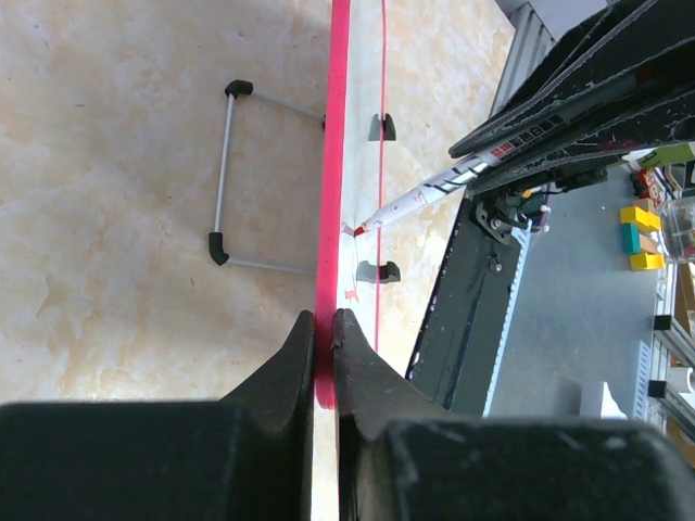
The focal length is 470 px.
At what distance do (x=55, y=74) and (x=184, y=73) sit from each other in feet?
0.303

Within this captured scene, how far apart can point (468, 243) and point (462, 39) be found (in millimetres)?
276

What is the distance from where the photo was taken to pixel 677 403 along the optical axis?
80.0cm

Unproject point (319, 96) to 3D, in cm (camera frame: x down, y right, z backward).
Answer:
(-15.8, -2.7, -44.9)

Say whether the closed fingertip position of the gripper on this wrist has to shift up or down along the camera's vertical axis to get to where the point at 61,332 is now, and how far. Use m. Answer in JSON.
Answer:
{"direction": "down", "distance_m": 0.026}

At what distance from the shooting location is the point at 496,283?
1.893 feet

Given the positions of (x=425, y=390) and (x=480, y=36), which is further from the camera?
(x=480, y=36)

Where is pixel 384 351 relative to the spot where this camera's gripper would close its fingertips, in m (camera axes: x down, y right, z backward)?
(0.068, 0.042, -0.307)

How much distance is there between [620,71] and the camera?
158 mm

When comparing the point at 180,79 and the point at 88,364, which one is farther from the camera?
the point at 180,79

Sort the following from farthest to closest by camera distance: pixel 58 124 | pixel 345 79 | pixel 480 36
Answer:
pixel 480 36, pixel 58 124, pixel 345 79

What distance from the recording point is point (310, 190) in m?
0.427

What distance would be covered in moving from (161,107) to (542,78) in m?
0.270

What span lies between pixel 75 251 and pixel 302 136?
0.715 ft

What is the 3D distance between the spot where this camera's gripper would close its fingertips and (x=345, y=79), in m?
0.081

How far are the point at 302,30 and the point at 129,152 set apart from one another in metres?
0.217

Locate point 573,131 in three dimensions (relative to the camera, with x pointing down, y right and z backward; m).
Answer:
(-0.047, 0.083, -0.175)

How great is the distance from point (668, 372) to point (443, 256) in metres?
0.603

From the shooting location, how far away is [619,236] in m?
0.815

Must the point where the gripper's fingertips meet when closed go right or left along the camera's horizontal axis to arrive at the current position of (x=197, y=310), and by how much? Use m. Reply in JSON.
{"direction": "left", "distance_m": 0.106}

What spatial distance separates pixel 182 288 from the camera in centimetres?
34.0

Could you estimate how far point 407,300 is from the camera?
48.5 cm

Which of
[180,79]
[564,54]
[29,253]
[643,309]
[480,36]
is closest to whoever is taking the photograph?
[564,54]

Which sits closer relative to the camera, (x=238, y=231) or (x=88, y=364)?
(x=88, y=364)

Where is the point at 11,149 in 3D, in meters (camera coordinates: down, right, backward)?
(-0.070, -0.212, -0.284)

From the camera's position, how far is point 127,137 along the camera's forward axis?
13.00 inches

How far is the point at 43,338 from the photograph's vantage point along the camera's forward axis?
0.923 ft
